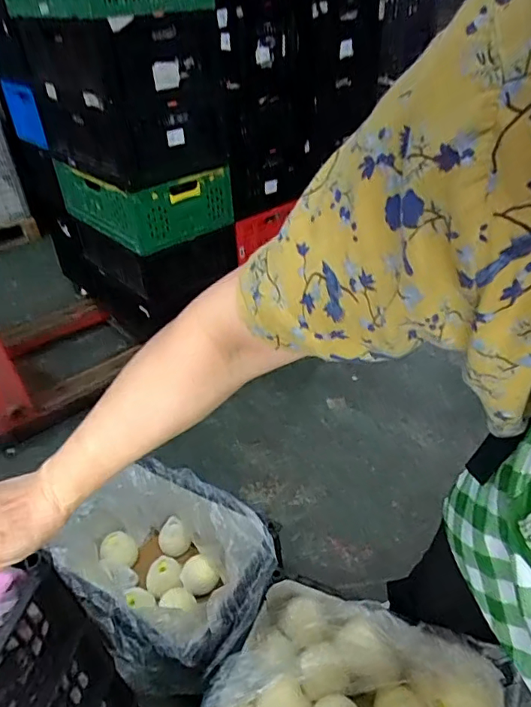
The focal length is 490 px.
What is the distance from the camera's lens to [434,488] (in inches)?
59.27

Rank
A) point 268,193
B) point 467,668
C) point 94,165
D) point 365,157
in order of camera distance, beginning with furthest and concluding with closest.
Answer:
point 268,193 > point 94,165 > point 467,668 > point 365,157

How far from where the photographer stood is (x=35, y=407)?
1.68 m

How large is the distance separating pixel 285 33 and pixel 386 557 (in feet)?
5.30

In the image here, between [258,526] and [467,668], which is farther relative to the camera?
[258,526]

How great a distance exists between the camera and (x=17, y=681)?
1.803 ft

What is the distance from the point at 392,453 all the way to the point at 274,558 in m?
0.73

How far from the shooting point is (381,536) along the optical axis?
4.551 feet

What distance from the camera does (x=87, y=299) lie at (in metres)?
2.24

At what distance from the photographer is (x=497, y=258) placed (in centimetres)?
21.3

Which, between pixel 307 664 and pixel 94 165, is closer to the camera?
pixel 307 664

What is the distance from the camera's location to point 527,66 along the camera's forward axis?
18.4 centimetres

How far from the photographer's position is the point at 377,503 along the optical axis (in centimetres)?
148.6

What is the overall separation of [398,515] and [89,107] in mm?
1493

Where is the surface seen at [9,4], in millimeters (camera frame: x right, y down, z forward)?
(-810, -1106, 1570)

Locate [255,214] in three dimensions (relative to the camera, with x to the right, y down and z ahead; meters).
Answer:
(-0.037, -0.525, 1.855)

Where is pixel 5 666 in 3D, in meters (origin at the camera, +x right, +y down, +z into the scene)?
(-0.282, 0.339, 0.528)

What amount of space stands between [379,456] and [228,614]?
2.669 ft

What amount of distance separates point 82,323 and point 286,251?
2.10 meters

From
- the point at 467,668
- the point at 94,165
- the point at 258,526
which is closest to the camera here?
the point at 467,668

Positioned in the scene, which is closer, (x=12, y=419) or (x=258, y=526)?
(x=258, y=526)

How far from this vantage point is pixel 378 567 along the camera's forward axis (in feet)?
4.32

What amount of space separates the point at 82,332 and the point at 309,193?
2.12 metres
